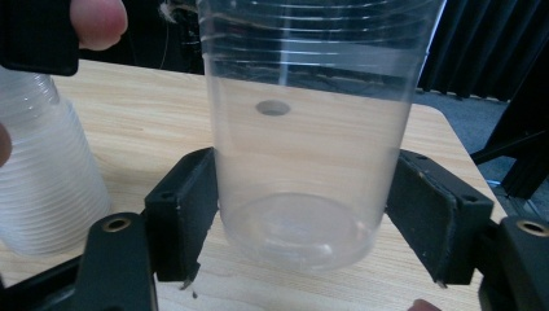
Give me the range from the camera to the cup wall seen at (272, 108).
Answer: The image puts the cup wall seen at (272, 108) at a depth of 6.9 cm.
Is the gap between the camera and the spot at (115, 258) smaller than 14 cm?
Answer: yes
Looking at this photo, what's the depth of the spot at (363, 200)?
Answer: The range from the camera to the spot at (363, 200) is 8.1 cm.
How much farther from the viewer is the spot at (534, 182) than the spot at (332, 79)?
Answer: The distance from the camera to the spot at (534, 182) minus the distance to the spot at (332, 79) comes out to 103.8 cm.
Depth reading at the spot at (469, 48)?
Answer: The image puts the spot at (469, 48) at a depth of 184.2 cm.
